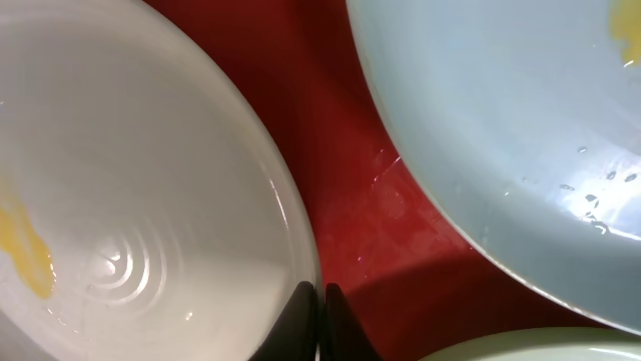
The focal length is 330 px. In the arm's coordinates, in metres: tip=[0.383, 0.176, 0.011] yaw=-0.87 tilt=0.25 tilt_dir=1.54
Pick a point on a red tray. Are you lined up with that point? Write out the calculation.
Red tray: at (351, 181)
Spot straight below the gripper: (326, 269)
Offset right in the picture ≈ 0.007 m
Offset up in the picture ≈ 0.032 m
Picture right, in the arm's axes = (cos(yaw), sin(yaw)) = (cos(-0.87), sin(-0.87)) = (0.645, -0.764)
Picture up, in the arm's axes = (-sin(yaw), cos(yaw)) = (0.764, 0.645)
Move = offset right × picture right + offset up × picture up = 0.007 × (0.645, -0.764) + 0.032 × (0.764, 0.645) = (0.029, 0.015) m
New position = tip + move = (0.383, 0.176) + (0.029, 0.015) = (0.412, 0.191) m
Length of the move = √(0.029² + 0.015²) = 0.033 m
Lined up (within 0.02 m)? 0.033 ≥ 0.02, so no
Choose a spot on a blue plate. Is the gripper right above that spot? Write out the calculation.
Blue plate: at (501, 131)
Spot straight below the gripper: (326, 269)
Offset right in the picture ≈ 0.046 m
Offset up in the picture ≈ 0.049 m
Picture right, in the arm's axes = (cos(yaw), sin(yaw)) = (cos(-0.87), sin(-0.87)) = (0.645, -0.764)
Picture up, in the arm's axes = (-sin(yaw), cos(yaw)) = (0.764, 0.645)
Move = offset right × picture right + offset up × picture up = 0.046 × (0.645, -0.764) + 0.049 × (0.764, 0.645) = (0.067, -0.004) m
New position = tip + move = (0.383, 0.176) + (0.067, -0.004) = (0.450, 0.172) m
Length of the move = √(0.067² + (-0.004)²) = 0.067 m
Lined up (within 0.02 m)? 0.067 ≥ 0.02, so no
